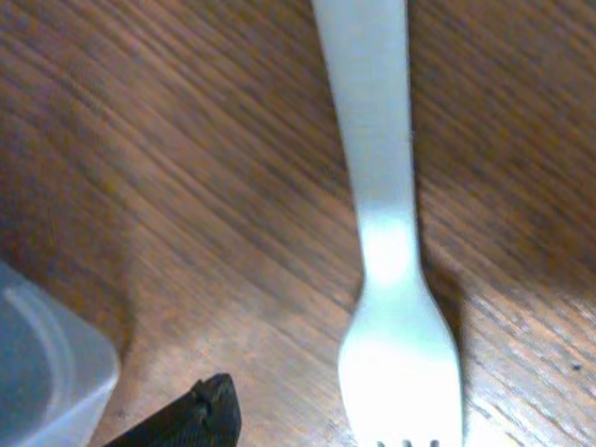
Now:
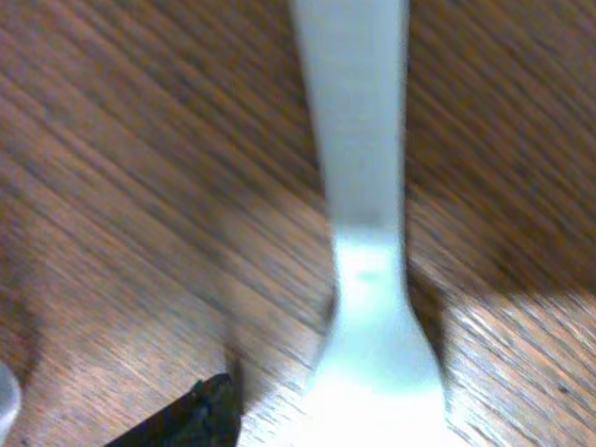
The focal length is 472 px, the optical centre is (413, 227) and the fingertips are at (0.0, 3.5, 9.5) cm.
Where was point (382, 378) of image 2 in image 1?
[403, 350]
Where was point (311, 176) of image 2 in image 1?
[342, 178]
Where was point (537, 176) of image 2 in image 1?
[531, 166]
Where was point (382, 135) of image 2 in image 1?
[393, 137]
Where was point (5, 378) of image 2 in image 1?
[109, 355]
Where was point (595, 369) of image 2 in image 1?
out of view
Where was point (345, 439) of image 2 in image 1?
[372, 406]
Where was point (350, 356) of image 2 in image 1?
[372, 331]
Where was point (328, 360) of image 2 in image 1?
[353, 336]
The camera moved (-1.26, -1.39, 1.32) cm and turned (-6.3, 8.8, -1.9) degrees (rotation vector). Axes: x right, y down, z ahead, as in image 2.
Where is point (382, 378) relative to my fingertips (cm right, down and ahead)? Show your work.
Same point in image 1: (403, 350)
Lens distortion: small
Corrected for the turn = (403, 350) rotated by (6.3, -8.8, 1.9) degrees = (327, 296)
Shift in y = 296 - 378 = -82 px
Pixels from centre = 296 - 227 = 69 px
Depth = (focal length × move down - pixels from centre × move ahead) / shift = (472 × (-1.39) - 69 × 1.32) / (-82) = (-656.08 - 91.08) / (-82) = -747.16 / (-82) = 9.1 cm
Right of the camera = (x - centre x) × depth / focal length = (382 - 413) × 9.1 / 472 = -0.6 cm
Down from the camera = (y - centre y) × depth / focal length = (378 - 227) × 9.1 / 472 = 2.9 cm
From the fingertips = (right, down, depth) - fingertips = (-0.6, 2.9, 9.1) - (0.0, 3.5, 9.5) = (-0.6, -0.6, -0.4) cm
Between the fingers? yes
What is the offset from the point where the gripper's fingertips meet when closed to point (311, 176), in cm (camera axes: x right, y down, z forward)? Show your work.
Same point in image 1: (342, 178)
Lens distortion: small
Corrected for the turn = (342, 178) rotated by (6.3, -8.8, 1.9) degrees = (266, 118)
Shift in y = 118 - 176 = -58 px
Pixels from centre = 118 - 227 = -109 px
Depth = (focal length × move down - pixels from centre × move ahead) / shift = (472 × (-1.39) - (-109) × 1.32) / (-58) = (-656.08 - (-143.88)) / (-58) = -512.2 / (-58) = 8.8 cm
Right of the camera = (x - centre x) × depth / focal length = (311 - 413) × 8.8 / 472 = -1.9 cm
Down from the camera = (y - centre y) × depth / focal length = (176 - 227) × 8.8 / 472 = -1.0 cm
From the fingertips = (right, down, depth) - fingertips = (-1.9, -1.0, 8.8) - (0.0, 3.5, 9.5) = (-1.9, -4.5, -0.7) cm
Between the fingers? no
